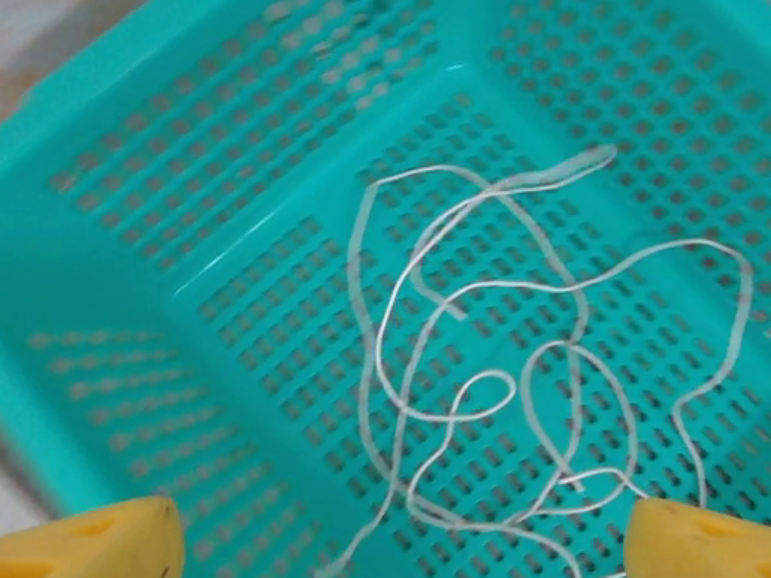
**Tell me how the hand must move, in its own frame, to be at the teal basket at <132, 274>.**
11.2 centimeters left, 2.1 centimeters down, 15.4 centimeters forward

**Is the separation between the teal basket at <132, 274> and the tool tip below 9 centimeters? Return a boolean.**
false

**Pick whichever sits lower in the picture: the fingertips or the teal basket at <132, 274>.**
the fingertips

